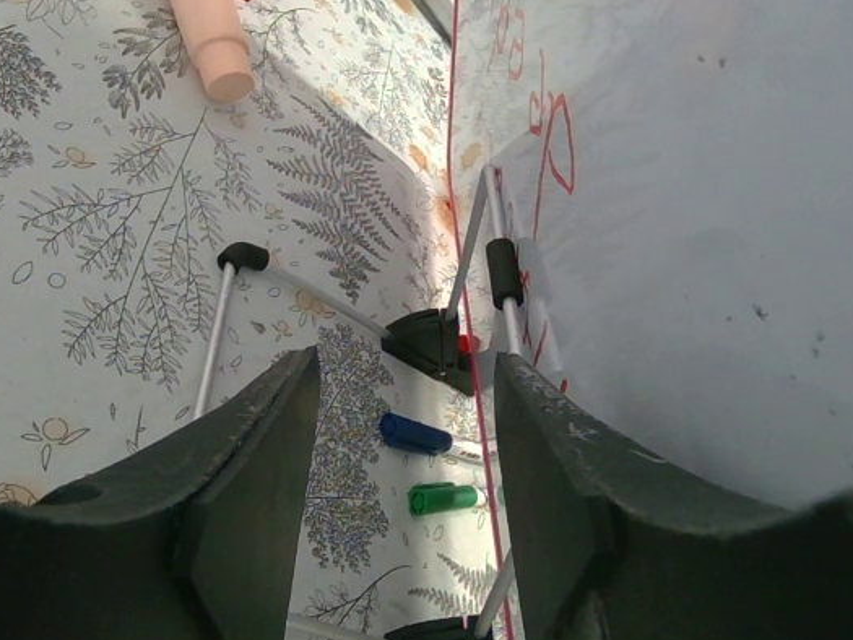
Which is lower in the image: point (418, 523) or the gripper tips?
point (418, 523)

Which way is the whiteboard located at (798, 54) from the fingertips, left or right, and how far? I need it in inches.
right by 2.3 in

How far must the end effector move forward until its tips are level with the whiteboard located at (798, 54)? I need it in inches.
0.4 in

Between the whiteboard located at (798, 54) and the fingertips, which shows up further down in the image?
the fingertips

